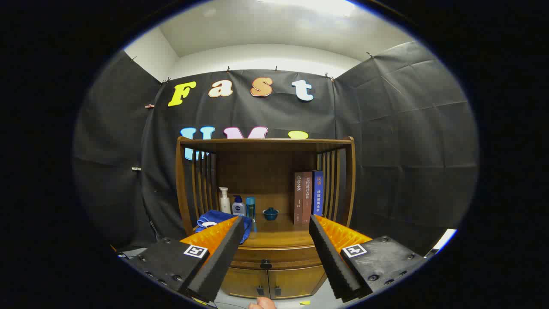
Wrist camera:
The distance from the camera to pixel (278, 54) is 1.307 m.
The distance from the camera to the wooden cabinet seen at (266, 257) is 0.341 m.
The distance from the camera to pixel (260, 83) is 1.201 m.
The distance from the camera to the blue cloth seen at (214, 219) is 0.435 m.
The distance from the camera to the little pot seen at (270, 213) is 0.595 m.
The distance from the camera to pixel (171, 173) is 0.965 m.
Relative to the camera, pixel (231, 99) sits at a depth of 1.133 m.
